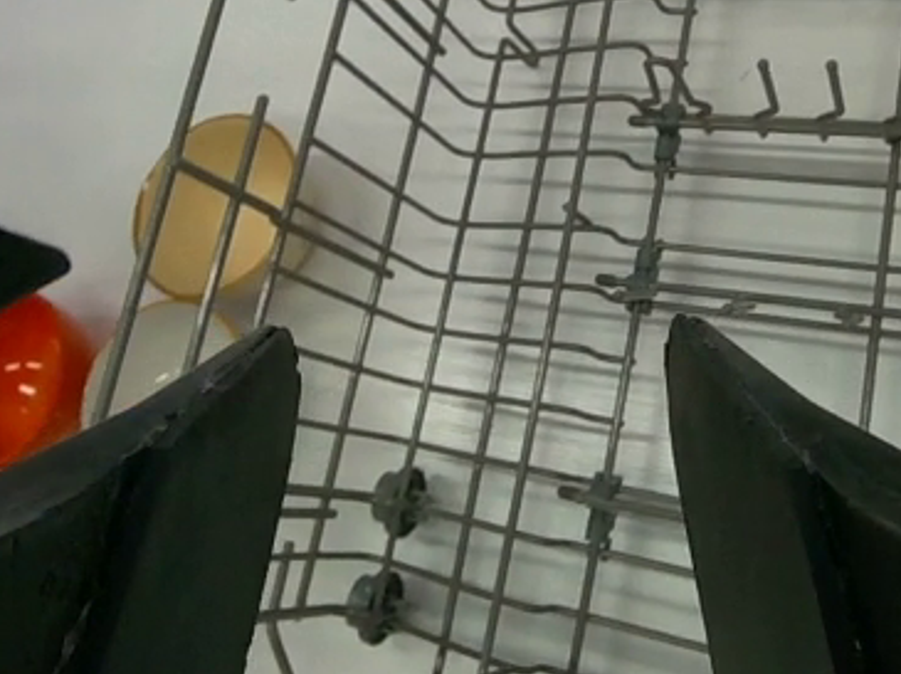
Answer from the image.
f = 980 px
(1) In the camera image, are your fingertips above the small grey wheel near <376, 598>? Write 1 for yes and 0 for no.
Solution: 1.
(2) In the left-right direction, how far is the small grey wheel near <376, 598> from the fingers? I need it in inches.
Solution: 2.5 inches left.
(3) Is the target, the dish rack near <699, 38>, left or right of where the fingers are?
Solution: Right.
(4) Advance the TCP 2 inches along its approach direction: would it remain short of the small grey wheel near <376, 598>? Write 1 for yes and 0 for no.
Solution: 1
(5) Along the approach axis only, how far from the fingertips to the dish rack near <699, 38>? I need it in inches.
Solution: Around 12.8 inches.
